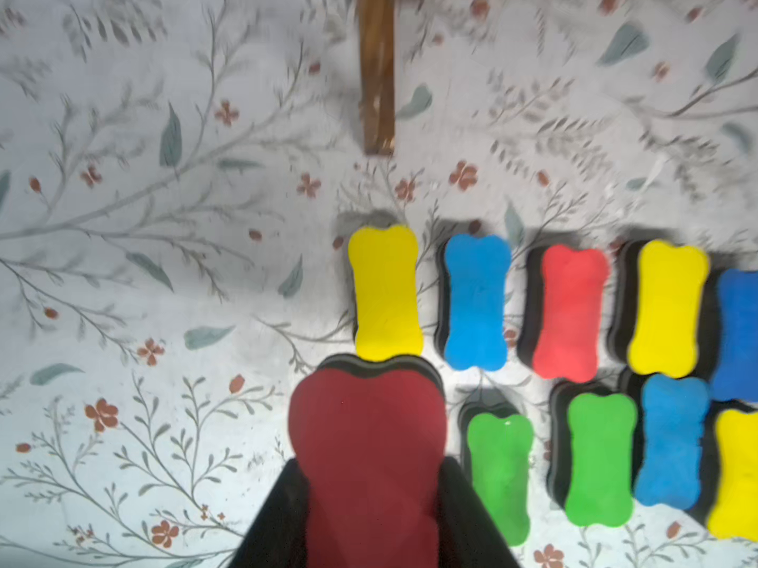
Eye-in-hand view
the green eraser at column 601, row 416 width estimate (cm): 3.4
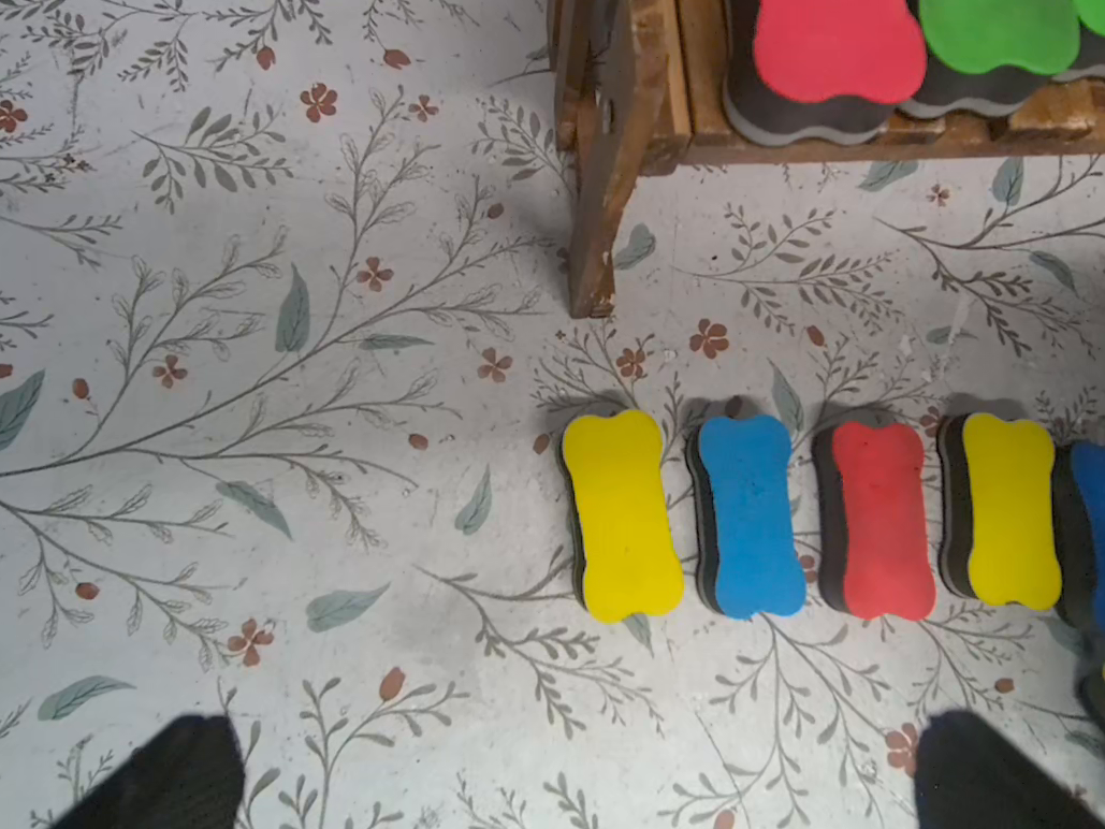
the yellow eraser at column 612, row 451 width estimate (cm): 3.4
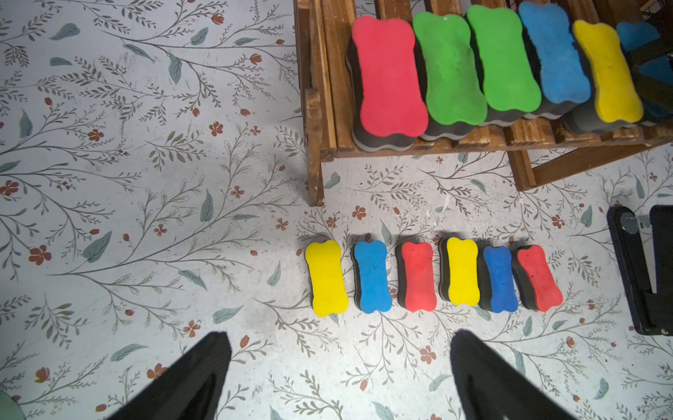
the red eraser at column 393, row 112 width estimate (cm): 3.1
